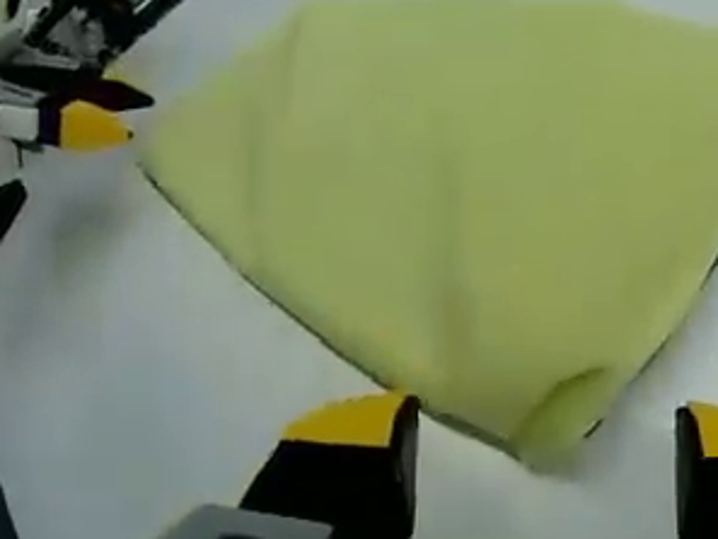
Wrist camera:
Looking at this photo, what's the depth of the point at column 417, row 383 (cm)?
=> It's roughly 16.4 cm from the lens.
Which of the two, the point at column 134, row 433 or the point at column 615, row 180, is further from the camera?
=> The point at column 134, row 433 is further.
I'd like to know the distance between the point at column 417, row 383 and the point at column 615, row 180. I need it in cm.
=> Roughly 10.1 cm.
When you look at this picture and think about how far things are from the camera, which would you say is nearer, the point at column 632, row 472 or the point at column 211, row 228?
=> The point at column 632, row 472, I think.
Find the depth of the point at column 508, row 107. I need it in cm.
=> Estimated at 21.1 cm.
